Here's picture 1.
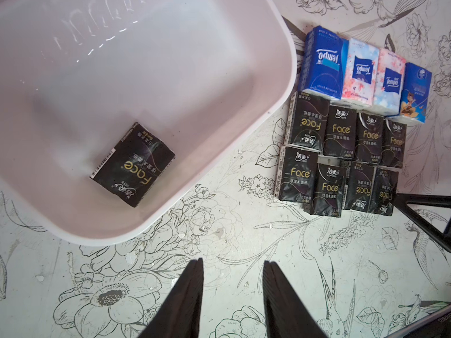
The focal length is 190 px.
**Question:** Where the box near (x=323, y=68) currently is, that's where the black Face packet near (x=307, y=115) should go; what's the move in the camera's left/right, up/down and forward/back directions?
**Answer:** Right by 0.7 inches, up by 2.0 inches and back by 0.2 inches.

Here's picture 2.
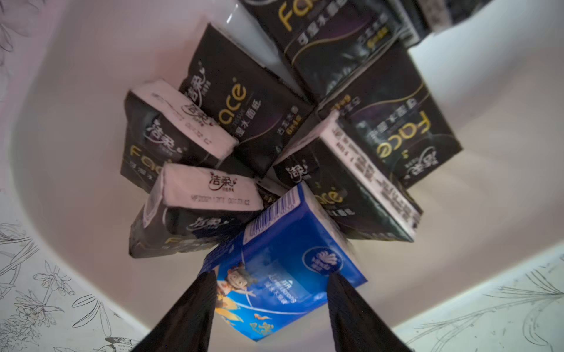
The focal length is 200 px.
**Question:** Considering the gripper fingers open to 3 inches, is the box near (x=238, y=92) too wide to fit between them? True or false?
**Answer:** False.

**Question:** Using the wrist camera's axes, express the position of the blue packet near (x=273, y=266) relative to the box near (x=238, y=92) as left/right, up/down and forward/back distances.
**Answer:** Right by 0.7 inches, down by 3.0 inches and back by 0.2 inches.

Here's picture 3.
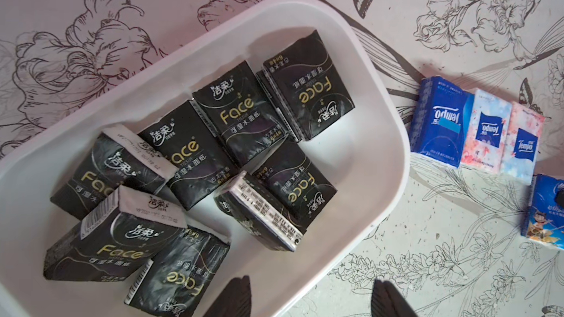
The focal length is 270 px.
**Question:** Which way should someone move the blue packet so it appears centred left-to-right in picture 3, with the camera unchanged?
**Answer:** Left.

